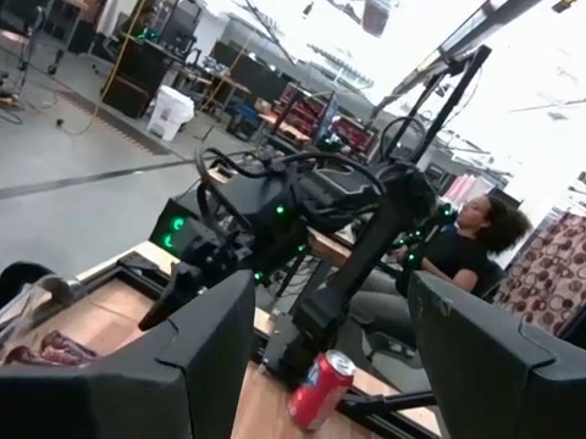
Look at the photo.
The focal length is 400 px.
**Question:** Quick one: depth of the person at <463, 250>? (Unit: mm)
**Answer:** 2041

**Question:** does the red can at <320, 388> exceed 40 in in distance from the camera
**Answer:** no

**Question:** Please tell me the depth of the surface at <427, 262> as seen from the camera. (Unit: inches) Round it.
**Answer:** 83

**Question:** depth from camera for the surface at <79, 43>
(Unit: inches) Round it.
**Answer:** 208

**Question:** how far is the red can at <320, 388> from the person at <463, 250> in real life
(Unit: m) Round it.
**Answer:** 1.67

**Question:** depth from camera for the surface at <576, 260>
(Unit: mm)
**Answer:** 2970

